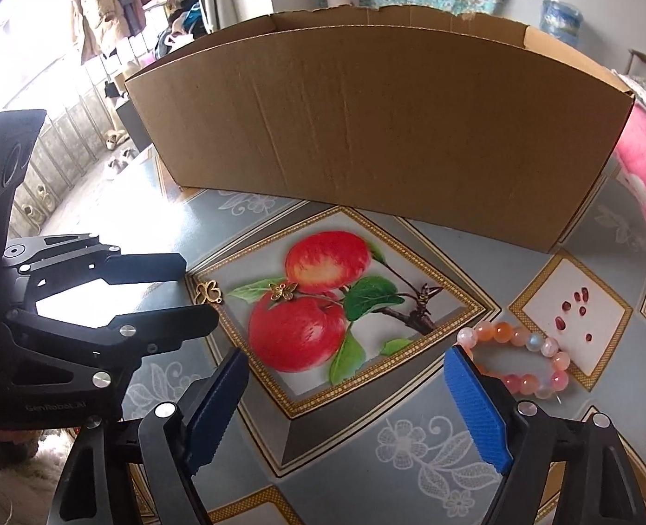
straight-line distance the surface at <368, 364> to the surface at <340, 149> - 10.6 cm
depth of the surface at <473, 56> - 7.2 cm
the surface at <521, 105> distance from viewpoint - 7.8 cm
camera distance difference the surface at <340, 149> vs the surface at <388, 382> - 2.5 cm
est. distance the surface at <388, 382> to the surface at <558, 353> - 8.9 cm
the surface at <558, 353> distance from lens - 10.0 cm
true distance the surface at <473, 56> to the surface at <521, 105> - 2.7 cm
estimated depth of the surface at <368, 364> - 12.0 cm
